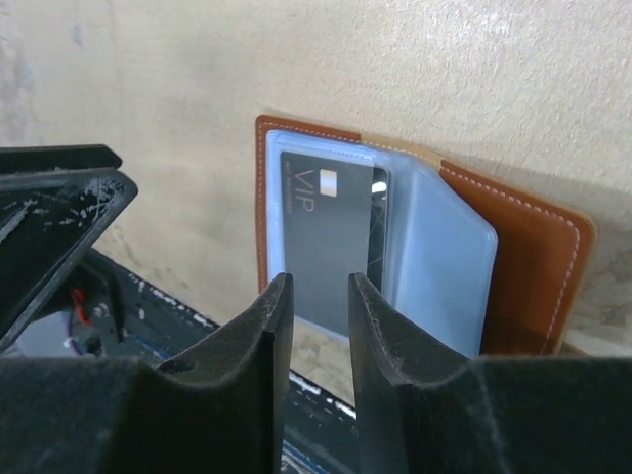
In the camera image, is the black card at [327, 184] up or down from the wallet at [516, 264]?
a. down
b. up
b
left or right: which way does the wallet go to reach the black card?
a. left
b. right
a
